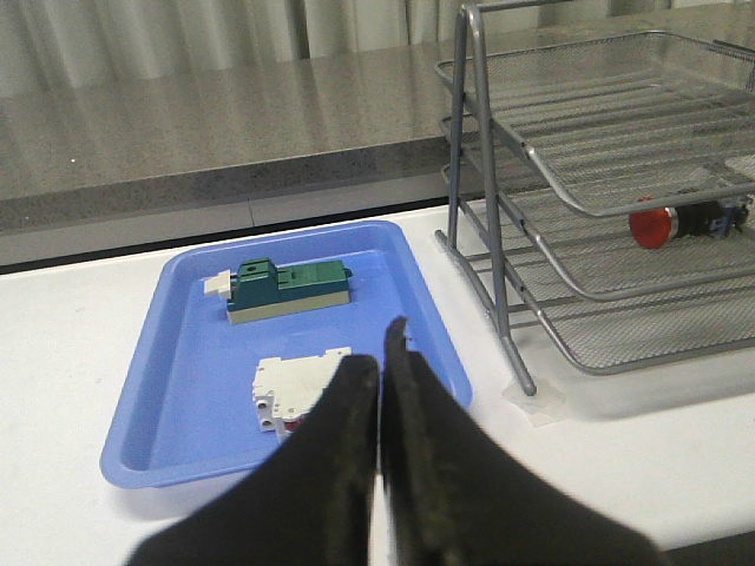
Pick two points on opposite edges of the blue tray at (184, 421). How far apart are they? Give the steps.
Physical span ≈ 26.7 cm
Opposite edges: (123, 388), (430, 298)
Span in the image = √((430 − 123)² + (388 − 298)²) = 320 px
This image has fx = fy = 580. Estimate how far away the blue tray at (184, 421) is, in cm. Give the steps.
Distance = focal length × physical span / span in the image = 580 × 26.7 / 320 = 48.4 cm
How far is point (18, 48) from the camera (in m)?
1.123
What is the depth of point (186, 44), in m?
1.171
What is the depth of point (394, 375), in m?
0.103
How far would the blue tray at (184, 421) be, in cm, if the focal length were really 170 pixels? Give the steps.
Distance = focal length × physical span / span in the image = 170 × 26.7 / 320 = 14.2 cm
